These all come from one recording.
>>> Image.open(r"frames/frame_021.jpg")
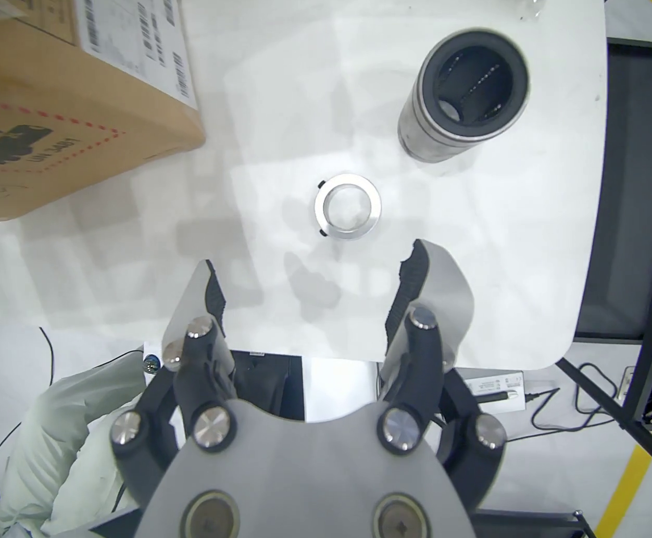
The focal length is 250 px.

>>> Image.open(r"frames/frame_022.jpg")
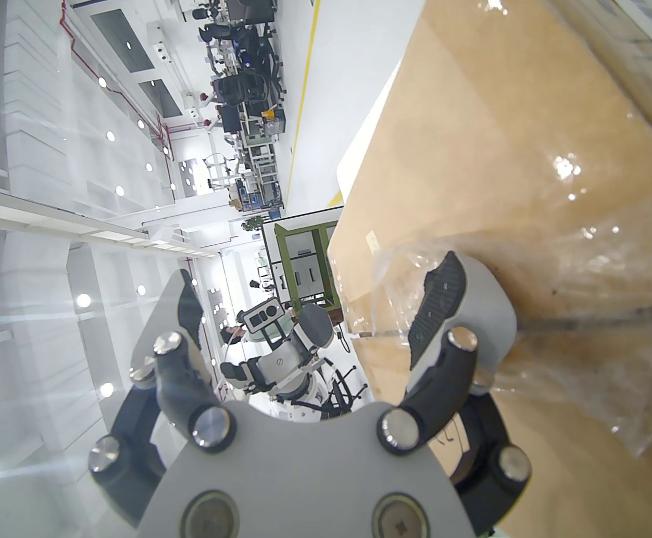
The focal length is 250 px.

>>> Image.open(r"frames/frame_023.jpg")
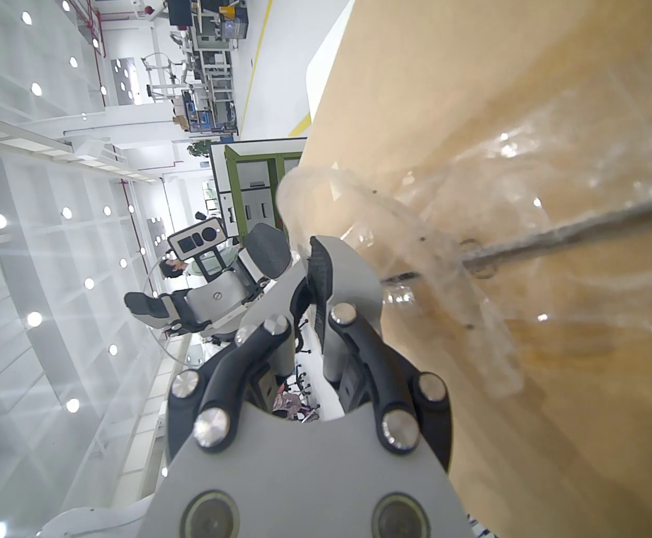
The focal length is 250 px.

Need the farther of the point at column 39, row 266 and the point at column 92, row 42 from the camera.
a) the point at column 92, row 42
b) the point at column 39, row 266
a) the point at column 92, row 42
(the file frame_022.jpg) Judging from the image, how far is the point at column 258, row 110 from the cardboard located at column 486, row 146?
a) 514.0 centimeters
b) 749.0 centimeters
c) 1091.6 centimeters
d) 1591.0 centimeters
a) 514.0 centimeters
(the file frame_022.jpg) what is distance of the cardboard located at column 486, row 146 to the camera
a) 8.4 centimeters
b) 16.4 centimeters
a) 8.4 centimeters
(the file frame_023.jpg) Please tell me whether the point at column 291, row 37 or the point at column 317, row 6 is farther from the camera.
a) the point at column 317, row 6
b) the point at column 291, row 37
b) the point at column 291, row 37
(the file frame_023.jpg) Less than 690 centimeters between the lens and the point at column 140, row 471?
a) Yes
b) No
a) Yes
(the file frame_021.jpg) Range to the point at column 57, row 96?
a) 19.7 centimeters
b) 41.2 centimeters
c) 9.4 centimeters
c) 9.4 centimeters
